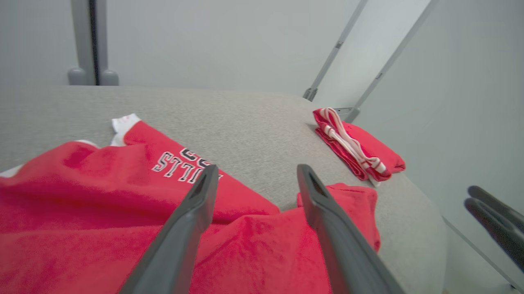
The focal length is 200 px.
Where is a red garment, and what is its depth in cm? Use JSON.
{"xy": [91, 198], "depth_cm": 10.9}
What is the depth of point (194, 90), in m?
0.374
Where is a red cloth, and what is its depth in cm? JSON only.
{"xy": [373, 148], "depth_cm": 39.1}
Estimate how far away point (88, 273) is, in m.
0.093
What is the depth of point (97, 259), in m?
0.098
